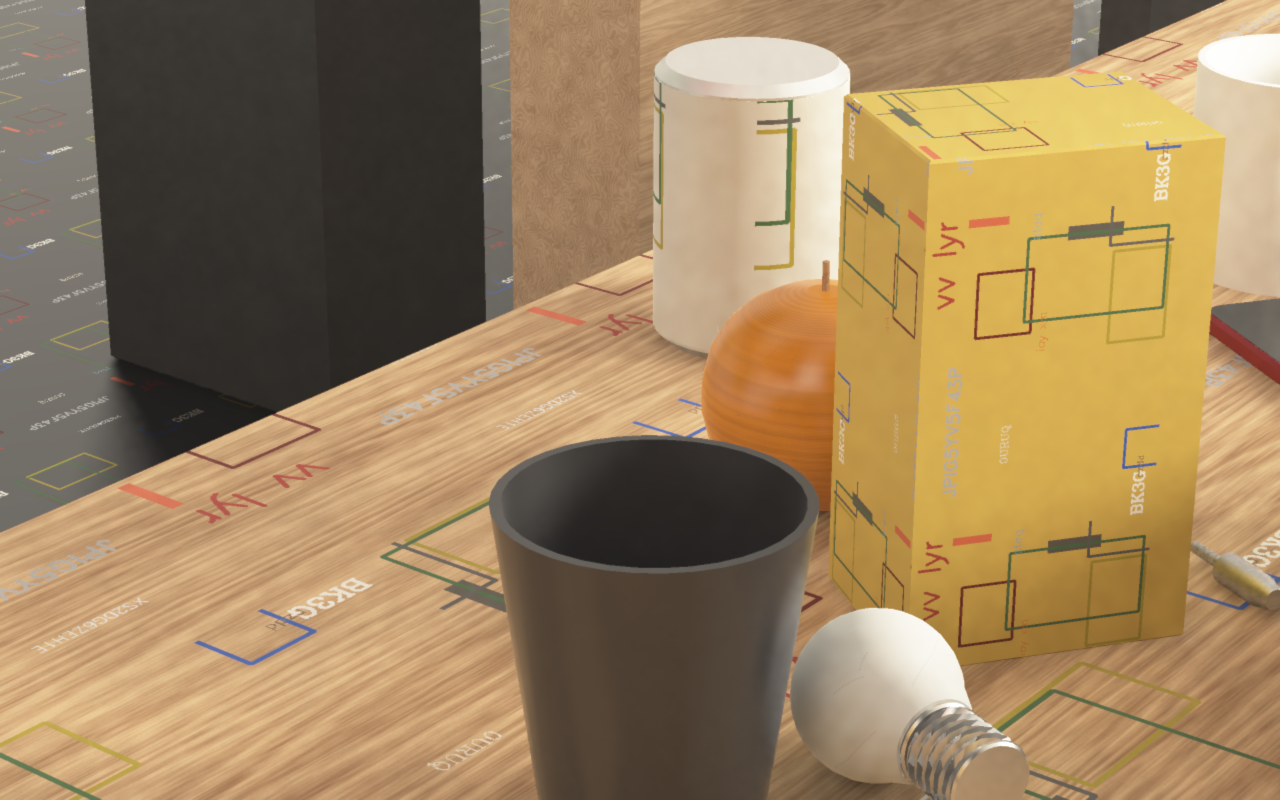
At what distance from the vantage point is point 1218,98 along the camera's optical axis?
1.149 meters

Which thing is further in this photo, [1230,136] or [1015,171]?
[1230,136]

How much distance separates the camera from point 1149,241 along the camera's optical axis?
2.715ft

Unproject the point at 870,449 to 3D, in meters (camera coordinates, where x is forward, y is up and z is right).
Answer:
(0.869, -0.015, 0.070)

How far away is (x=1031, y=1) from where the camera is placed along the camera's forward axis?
2.552m

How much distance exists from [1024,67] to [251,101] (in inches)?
31.98

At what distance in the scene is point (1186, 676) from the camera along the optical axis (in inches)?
33.85

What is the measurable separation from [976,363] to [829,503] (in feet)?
0.435

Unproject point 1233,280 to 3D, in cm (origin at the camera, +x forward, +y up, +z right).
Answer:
(116.6, 4.9, 24.2)

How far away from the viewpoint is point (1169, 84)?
4.727ft

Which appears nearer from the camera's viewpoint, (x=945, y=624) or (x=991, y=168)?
(x=991, y=168)

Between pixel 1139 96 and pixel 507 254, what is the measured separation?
265.4 centimetres

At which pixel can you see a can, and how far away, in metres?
[742,177], 1.059 metres

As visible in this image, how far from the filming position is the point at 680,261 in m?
1.084

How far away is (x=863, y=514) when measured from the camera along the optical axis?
2.893 ft

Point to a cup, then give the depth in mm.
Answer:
[653, 638], 715 mm

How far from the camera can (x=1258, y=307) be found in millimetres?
1125

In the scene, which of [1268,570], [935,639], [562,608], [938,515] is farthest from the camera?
[1268,570]

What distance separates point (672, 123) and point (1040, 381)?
273mm
